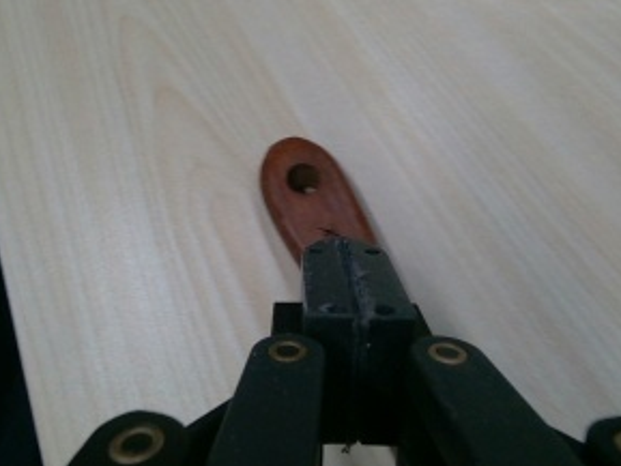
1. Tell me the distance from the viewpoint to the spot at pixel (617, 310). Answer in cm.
12.2
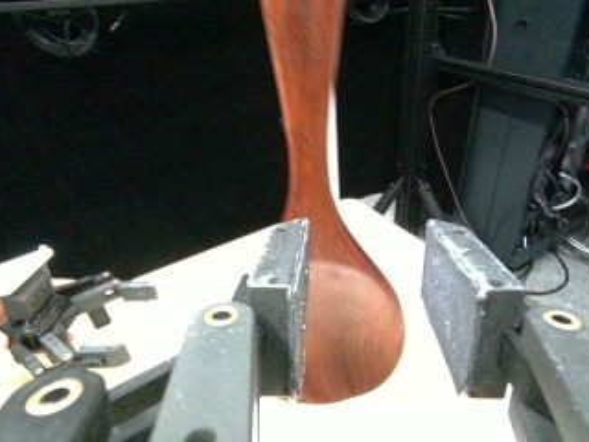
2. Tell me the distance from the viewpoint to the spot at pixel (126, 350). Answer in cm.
36.8
